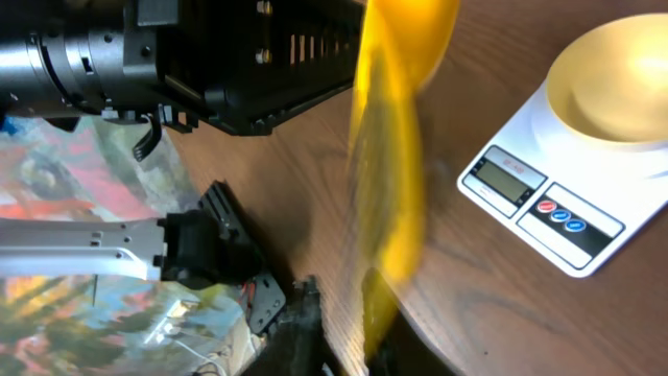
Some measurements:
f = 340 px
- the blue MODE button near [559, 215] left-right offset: 21.7 cm right
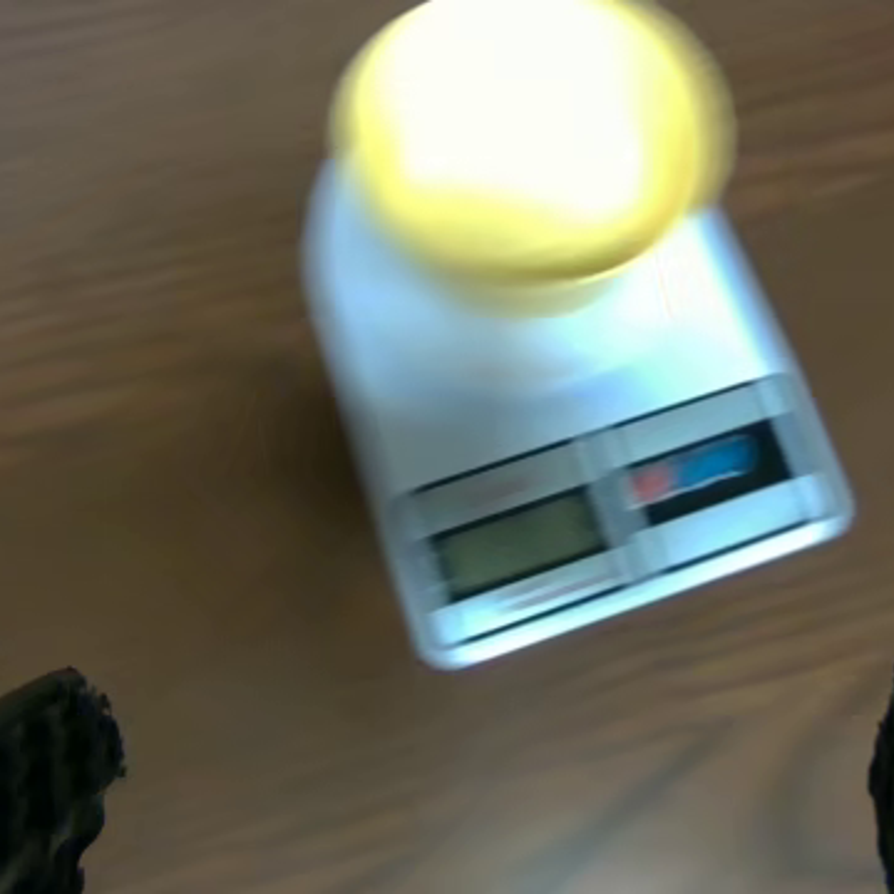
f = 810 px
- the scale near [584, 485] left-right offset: 3.0 cm right
